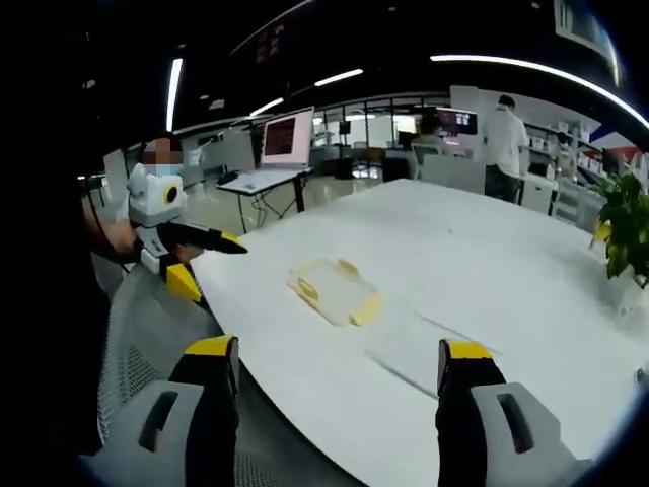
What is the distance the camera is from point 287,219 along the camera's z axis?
0.745 meters

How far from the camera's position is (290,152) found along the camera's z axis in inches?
31.11

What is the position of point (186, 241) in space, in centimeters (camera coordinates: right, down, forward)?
(-21.3, -0.7, 26.1)

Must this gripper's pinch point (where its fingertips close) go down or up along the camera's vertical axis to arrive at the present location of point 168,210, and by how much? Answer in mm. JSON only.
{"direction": "up", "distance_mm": 104}

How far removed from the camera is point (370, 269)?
44.2 cm

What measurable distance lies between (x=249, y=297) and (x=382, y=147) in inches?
199.19

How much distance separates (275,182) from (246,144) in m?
4.896

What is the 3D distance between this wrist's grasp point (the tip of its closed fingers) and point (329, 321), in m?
0.209

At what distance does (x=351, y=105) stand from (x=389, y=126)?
3.846 feet

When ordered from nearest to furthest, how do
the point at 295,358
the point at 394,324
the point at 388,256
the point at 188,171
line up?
the point at 295,358 → the point at 394,324 → the point at 388,256 → the point at 188,171

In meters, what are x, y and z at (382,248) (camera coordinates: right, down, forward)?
(0.120, 0.003, 0.514)

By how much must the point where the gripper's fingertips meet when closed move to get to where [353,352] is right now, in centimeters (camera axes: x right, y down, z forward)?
(1.7, 9.0, 14.4)

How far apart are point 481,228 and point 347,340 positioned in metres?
0.563

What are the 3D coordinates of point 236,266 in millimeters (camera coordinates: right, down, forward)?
(-237, 48, 494)

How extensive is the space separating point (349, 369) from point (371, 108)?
5.705 m

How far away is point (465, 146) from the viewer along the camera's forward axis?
2.623 metres

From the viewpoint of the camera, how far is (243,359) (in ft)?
0.868

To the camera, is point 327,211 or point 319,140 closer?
point 327,211

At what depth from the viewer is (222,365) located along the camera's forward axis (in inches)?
2.89

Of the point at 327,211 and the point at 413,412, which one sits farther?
the point at 327,211

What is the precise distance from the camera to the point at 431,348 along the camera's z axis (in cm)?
25.7

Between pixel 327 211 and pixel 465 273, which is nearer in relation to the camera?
pixel 465 273

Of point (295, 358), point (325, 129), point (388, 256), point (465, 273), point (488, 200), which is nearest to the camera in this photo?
point (295, 358)

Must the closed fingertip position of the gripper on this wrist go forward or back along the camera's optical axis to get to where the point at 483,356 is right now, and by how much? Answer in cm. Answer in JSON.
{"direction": "back", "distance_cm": 5.7}

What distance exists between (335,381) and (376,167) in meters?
4.786

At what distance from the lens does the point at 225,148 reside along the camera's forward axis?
4.420m

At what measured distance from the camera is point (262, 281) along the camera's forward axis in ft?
1.419
